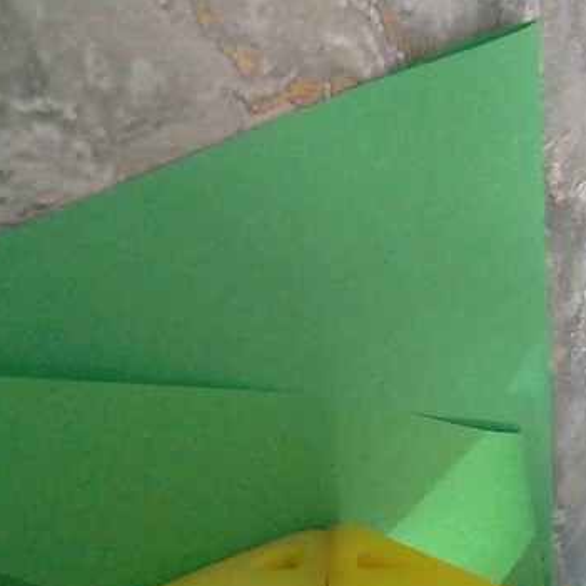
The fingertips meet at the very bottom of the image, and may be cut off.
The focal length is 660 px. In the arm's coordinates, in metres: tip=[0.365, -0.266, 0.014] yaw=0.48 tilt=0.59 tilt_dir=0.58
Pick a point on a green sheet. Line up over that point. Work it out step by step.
Green sheet: at (271, 284)
Spot straight below the gripper: (321, 564)
Error right in the picture ≈ -0.008 m
Error up in the picture ≈ 0.045 m
Picture right, in the arm's axes = (cos(yaw), sin(yaw)) = (cos(0.48), sin(0.48)) = (0.887, 0.462)
Picture up, in the arm's axes = (-sin(yaw), cos(yaw)) = (-0.462, 0.887)
Move = error right × picture right + error up × picture up = -0.008 × (0.887, 0.462) + 0.045 × (-0.462, 0.887) = (-0.028, 0.036) m
New position = tip + move = (0.365, -0.266) + (-0.028, 0.036) = (0.337, -0.230) m
Length of the move = √((-0.028)² + 0.036²) = 0.046 m
Lined up before the move (within 0.02 m)? 0.046 ≥ 0.02, so no
